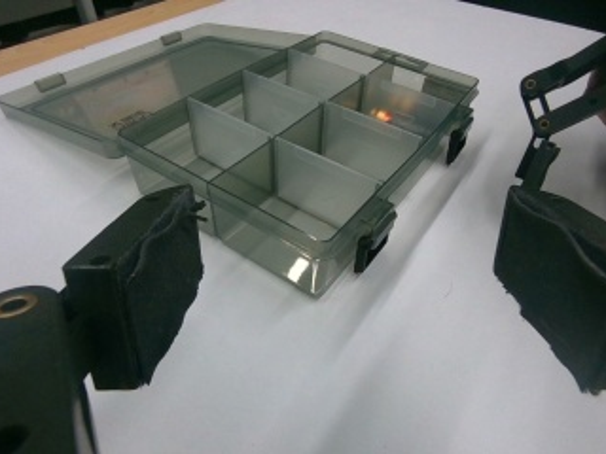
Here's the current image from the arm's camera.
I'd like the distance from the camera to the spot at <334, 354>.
Approximately 17.6 cm.
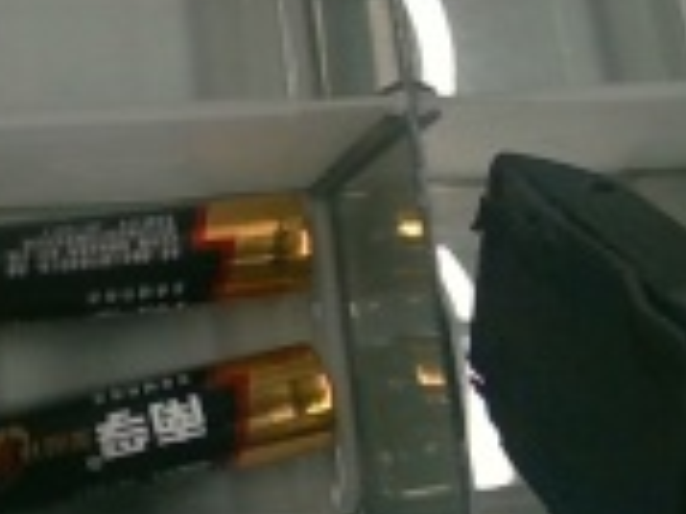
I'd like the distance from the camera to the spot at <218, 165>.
Approximately 12.9 cm.
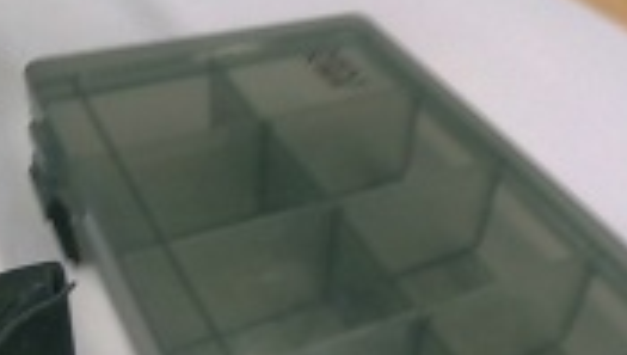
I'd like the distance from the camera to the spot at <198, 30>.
Approximately 40.1 cm.
